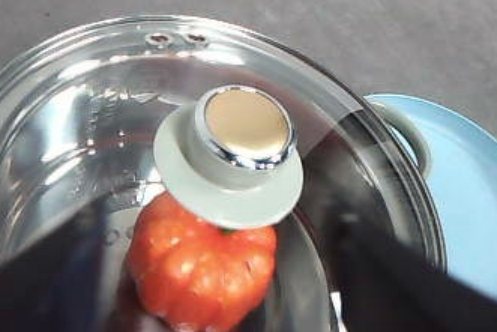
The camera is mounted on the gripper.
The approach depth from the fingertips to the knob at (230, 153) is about 14 cm.
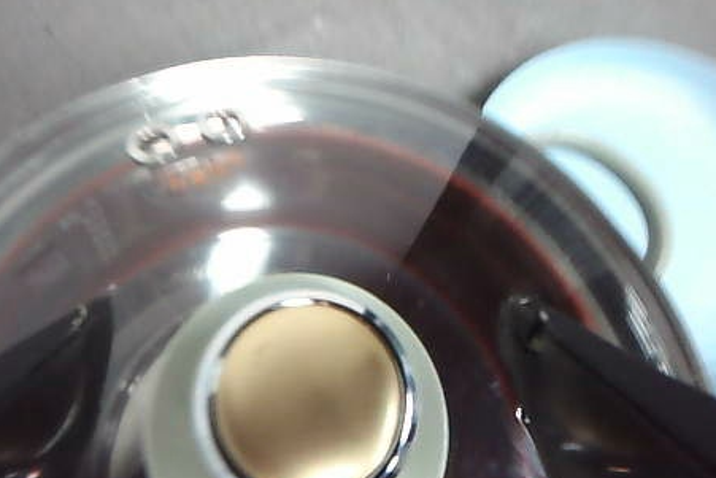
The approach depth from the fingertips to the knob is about 1 cm.
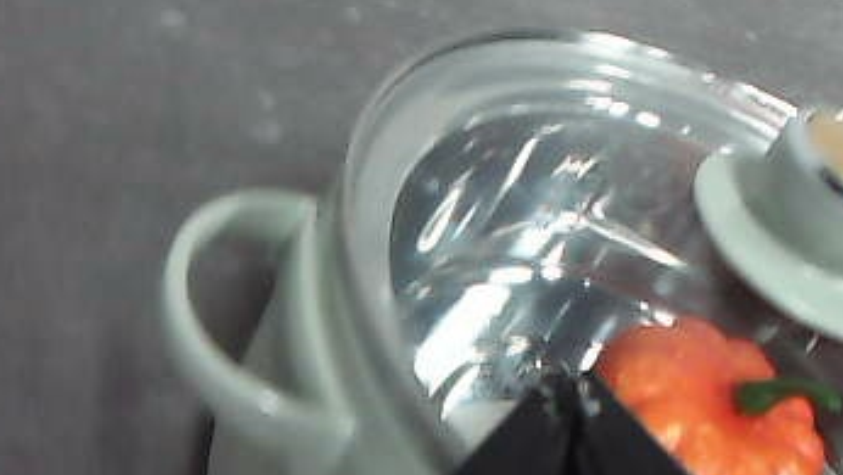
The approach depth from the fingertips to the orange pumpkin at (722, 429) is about 16 cm.
